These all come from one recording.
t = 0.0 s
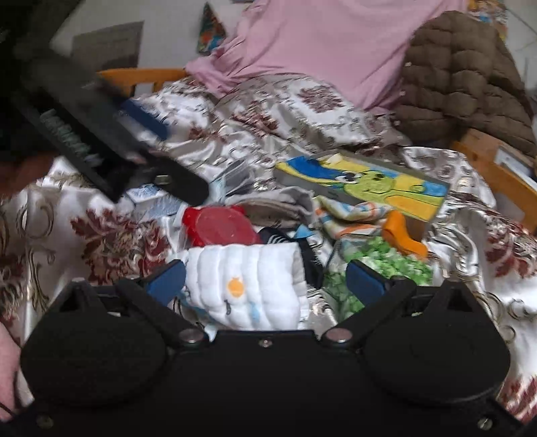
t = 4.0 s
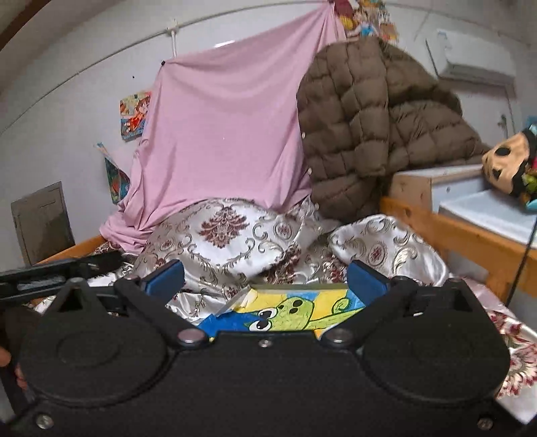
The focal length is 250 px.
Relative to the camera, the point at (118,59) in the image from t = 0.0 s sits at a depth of one hundred thirty-seven centimetres.
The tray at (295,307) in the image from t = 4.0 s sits forty-eight centimetres from the camera.
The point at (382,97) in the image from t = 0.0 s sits one hundred eight centimetres from the camera.
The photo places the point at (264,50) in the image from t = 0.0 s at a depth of one hundred two centimetres.
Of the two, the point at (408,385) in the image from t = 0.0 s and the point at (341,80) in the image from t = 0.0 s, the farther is the point at (341,80) in the image from t = 0.0 s.
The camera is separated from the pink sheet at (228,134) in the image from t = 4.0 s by one hundred sixteen centimetres.
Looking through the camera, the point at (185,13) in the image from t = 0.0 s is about one hundred seventeen centimetres away.
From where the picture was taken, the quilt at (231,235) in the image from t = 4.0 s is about seventy-six centimetres away.
